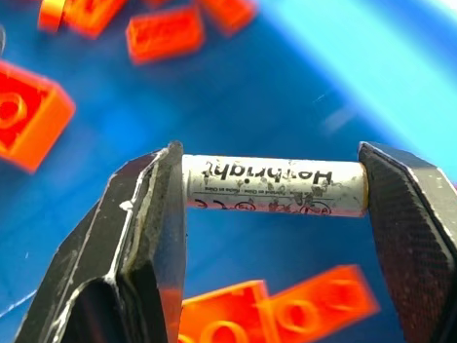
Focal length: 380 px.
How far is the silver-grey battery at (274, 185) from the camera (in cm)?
10.0
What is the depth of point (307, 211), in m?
0.100
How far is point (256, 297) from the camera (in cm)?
11.9
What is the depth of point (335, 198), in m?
0.097
